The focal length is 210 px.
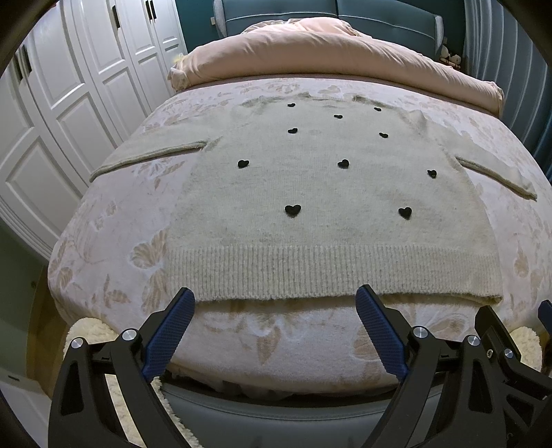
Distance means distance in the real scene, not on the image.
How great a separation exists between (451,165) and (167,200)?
1.929 feet

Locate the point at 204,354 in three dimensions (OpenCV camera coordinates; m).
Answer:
(-0.081, 0.137, 0.195)

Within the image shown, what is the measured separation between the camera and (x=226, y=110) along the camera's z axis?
1.701 feet

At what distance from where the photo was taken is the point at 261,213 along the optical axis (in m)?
0.300

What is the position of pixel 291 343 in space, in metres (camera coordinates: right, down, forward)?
(0.014, 0.118, 0.199)

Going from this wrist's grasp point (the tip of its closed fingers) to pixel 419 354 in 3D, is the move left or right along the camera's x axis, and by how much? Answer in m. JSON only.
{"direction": "right", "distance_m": 0.051}

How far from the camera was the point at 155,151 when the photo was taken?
413mm

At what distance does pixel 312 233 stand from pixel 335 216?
0.043 meters

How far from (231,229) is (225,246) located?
28mm

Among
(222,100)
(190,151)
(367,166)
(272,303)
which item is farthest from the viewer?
(222,100)

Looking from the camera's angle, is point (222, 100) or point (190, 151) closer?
point (190, 151)

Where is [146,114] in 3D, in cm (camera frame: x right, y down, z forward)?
(-97.7, -86.2, 116.1)

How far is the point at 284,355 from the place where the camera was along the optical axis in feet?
0.628

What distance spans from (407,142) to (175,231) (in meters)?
0.503

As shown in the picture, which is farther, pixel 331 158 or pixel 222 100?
pixel 222 100

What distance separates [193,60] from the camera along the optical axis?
26.64 inches

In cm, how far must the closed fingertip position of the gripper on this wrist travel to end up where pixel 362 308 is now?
5.5

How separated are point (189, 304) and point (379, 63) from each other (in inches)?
38.48

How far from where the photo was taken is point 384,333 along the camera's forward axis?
0.076 metres

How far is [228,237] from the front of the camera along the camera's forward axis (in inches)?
11.00

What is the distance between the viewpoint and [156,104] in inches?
48.51

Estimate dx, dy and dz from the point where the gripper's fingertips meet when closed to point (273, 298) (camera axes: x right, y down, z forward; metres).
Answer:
(-0.005, 0.041, 0.096)

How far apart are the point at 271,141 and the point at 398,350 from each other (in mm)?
418

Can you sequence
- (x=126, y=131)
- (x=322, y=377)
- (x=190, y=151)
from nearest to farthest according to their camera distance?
(x=322, y=377)
(x=190, y=151)
(x=126, y=131)

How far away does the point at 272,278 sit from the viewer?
24.2 cm

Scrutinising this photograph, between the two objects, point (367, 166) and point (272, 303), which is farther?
point (367, 166)

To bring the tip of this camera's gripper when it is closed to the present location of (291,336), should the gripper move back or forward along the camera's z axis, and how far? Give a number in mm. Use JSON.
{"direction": "forward", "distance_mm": 73}
